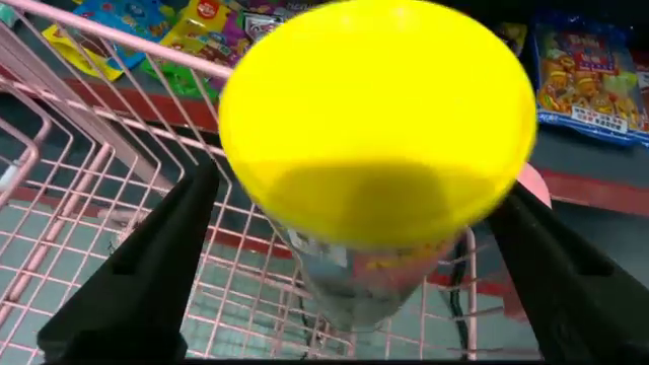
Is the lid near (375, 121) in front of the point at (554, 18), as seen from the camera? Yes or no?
Yes.
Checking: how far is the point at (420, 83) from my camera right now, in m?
Approx. 0.07 m.
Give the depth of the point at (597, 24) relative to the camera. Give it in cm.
Approx. 51 cm.
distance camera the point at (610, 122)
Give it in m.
Approx. 0.43 m.
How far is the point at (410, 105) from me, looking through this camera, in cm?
Approx. 7 cm.
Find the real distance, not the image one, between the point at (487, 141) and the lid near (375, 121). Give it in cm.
Approx. 2 cm.
